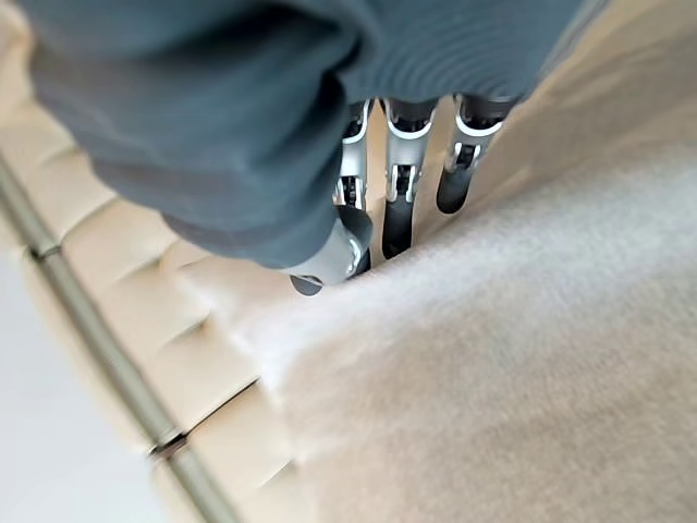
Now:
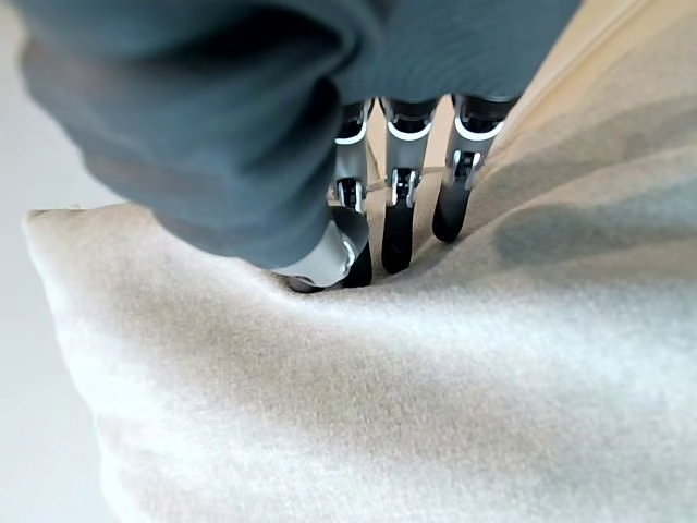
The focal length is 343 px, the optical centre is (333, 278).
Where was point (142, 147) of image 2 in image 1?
on the gripper
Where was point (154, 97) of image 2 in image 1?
on the gripper
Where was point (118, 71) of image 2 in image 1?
on the gripper
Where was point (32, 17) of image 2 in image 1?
on the gripper
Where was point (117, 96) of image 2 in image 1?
on the gripper
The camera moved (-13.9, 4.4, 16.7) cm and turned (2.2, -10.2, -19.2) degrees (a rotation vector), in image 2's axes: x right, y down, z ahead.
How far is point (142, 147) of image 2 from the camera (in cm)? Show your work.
In image 1: it moves with the camera, so can't triangulate
Estimated depth ≈ 4.7 cm
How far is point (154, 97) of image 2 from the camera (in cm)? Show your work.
In image 1: it moves with the camera, so can't triangulate
Estimated depth ≈ 4.2 cm
